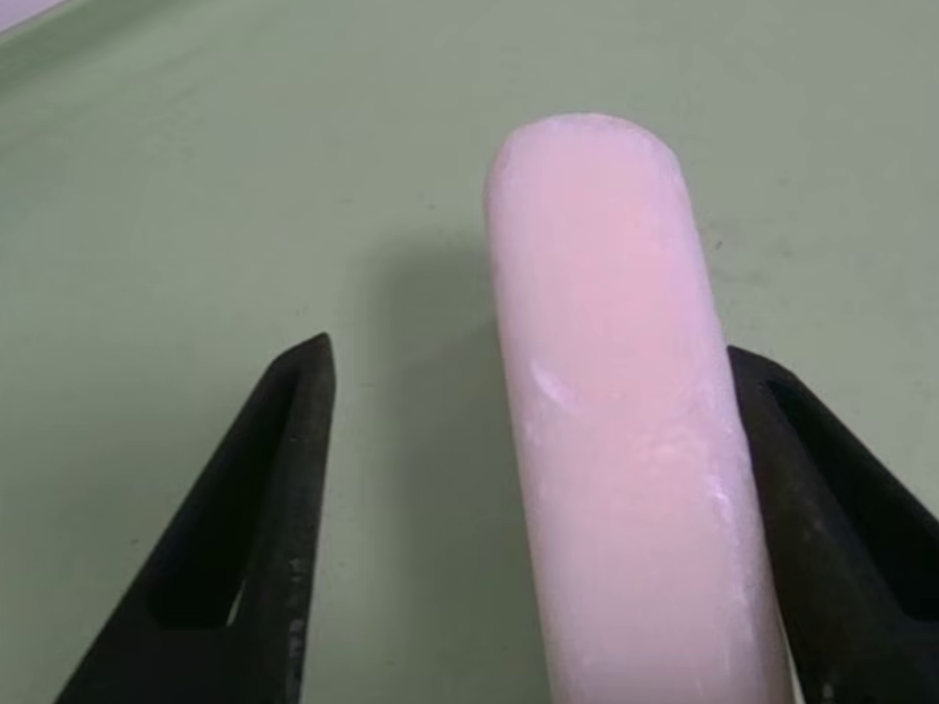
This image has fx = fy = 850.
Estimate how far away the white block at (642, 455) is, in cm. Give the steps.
Real size ≈ 2.6 cm
Edges: (519, 474), (746, 440)
Size in pixels = sqrt((746 - 519)^2 + (474 - 440)^2) = 230 px
Depth = focal length * real size / size in pixels = 850 * 2.6 / 230 = 9.6 cm
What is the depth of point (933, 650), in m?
0.080
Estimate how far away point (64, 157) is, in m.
0.189
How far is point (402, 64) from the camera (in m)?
0.187
